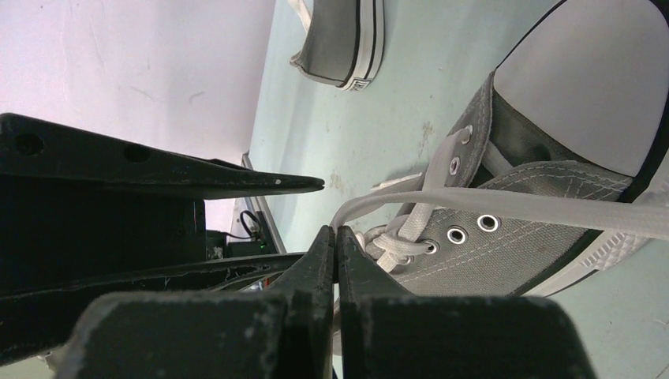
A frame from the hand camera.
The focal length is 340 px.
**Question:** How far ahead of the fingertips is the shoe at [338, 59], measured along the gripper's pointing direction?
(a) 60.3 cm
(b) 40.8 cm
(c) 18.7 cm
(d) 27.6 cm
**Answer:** (c)

